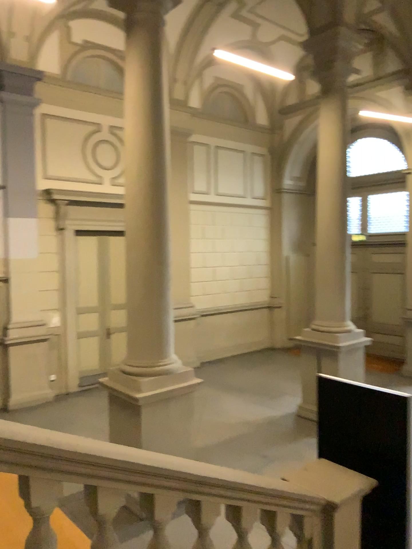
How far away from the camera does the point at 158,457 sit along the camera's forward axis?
2049 mm

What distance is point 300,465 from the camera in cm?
327

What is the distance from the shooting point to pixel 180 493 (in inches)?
83.4

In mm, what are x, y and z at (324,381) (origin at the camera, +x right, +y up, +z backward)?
(902, -838, -3533)

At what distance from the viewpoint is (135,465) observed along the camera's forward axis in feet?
6.26

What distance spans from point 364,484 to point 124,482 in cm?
182

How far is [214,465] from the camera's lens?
2.39m

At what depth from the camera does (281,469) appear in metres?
3.22

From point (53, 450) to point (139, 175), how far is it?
3.71 m

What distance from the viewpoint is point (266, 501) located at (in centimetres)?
245

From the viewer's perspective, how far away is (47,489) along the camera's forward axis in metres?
1.73

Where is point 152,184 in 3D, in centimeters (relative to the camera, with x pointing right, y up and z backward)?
(-59, 96, -498)

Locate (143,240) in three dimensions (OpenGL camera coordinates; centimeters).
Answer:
(-68, 35, -497)

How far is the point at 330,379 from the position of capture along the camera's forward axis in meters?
3.49
